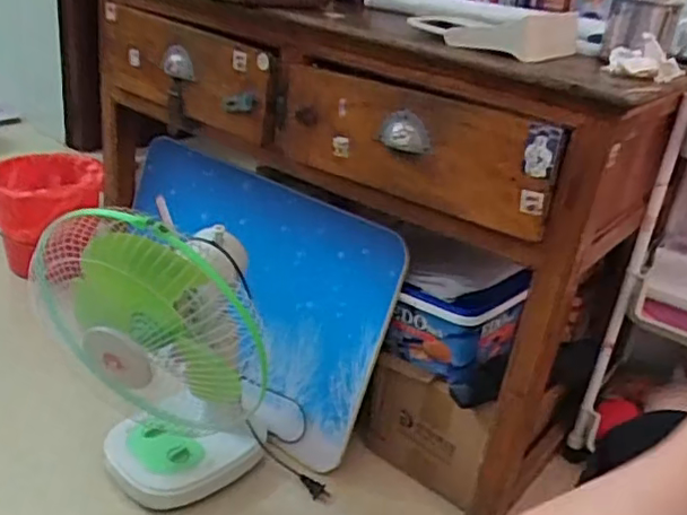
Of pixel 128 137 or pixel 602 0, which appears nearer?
pixel 602 0

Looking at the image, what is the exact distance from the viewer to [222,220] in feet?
3.77

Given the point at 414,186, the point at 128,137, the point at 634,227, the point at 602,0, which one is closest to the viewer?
the point at 414,186

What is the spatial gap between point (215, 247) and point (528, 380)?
0.43 metres

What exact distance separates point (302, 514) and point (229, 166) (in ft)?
1.81

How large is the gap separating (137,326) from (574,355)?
0.66 metres

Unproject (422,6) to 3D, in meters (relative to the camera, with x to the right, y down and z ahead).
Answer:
(0.114, -0.366, 0.982)

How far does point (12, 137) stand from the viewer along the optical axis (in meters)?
2.09

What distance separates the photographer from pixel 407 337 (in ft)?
3.21

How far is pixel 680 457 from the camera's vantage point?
0.29m

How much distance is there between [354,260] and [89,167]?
2.455 ft

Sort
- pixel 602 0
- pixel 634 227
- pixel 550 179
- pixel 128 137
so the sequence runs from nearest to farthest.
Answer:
pixel 550 179, pixel 634 227, pixel 602 0, pixel 128 137

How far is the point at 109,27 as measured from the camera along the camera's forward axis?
3.489ft

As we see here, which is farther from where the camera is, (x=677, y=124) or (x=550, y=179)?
(x=677, y=124)

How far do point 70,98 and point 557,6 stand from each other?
1417 millimetres

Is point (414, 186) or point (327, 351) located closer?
point (414, 186)

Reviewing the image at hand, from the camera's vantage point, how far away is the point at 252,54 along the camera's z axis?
88.7 centimetres

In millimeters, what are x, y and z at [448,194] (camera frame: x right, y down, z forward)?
(121, -73, 781)

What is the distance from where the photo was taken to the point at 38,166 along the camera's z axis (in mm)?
1447

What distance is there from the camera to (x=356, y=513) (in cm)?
96.1

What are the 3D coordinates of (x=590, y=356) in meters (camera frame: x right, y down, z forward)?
(0.388, 0.155, 1.059)

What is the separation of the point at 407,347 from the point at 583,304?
310 mm

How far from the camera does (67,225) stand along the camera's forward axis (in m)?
0.76
